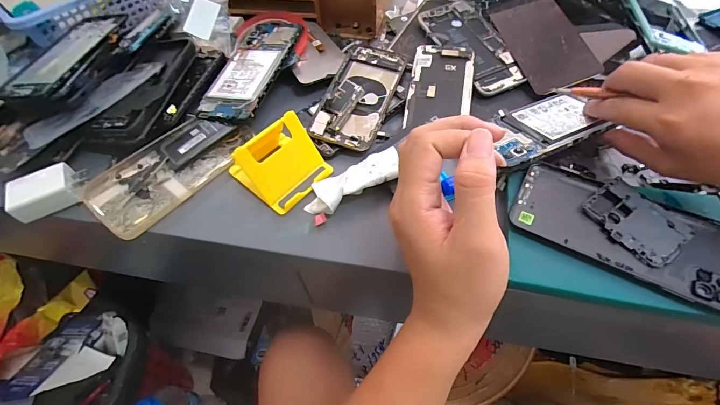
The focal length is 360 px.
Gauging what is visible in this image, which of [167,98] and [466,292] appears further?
[167,98]

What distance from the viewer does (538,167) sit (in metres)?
0.32

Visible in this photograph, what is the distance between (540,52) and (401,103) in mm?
169

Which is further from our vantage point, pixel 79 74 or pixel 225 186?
pixel 79 74

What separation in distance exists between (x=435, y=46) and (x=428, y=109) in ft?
0.30

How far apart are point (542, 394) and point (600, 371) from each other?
27.8 cm

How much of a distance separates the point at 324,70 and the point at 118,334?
575 mm

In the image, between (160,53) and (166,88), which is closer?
(166,88)

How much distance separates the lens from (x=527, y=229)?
28.7 cm

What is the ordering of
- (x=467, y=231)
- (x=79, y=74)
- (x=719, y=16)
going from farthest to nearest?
(x=719, y=16) > (x=79, y=74) > (x=467, y=231)

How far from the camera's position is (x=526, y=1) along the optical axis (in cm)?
43.2

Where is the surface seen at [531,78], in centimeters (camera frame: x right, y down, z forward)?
(19.0, -13.7, 39.6)

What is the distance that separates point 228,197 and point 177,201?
0.05m

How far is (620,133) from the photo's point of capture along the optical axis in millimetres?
316

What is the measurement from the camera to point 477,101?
1.274 ft

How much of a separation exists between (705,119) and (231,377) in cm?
93.1

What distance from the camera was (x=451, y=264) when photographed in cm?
20.9

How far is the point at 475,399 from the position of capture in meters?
0.61

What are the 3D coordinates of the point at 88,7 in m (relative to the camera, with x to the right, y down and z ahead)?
(-0.349, -0.250, 0.460)

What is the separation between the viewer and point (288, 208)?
327 mm

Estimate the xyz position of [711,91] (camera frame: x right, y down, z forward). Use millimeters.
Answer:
(238, -75, 242)

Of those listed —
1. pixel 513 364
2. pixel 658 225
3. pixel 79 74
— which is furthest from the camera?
pixel 513 364

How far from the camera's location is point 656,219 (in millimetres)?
276
